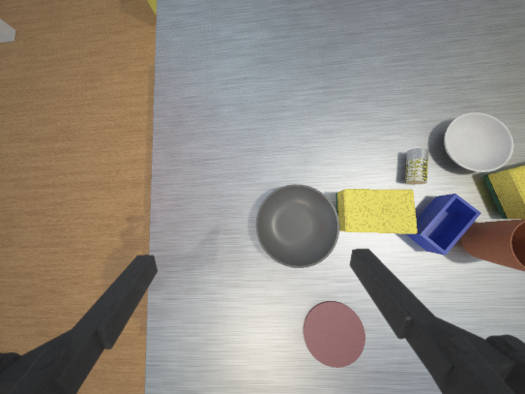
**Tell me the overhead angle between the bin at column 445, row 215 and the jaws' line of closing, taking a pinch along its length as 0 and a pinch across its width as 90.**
45°

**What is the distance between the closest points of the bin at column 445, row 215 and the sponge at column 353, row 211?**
6mm

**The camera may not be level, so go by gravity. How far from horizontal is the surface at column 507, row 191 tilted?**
90°

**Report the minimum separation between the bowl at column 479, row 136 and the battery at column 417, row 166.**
24mm

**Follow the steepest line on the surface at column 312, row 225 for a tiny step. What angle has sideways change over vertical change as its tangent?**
87°

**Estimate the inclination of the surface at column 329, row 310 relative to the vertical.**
90°

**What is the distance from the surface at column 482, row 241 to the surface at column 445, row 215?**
49mm

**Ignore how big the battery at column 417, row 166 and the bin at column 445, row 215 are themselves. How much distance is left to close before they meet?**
29mm

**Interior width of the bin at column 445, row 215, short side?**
31mm

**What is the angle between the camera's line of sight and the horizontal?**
83°

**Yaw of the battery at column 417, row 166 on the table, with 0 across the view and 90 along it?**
81°

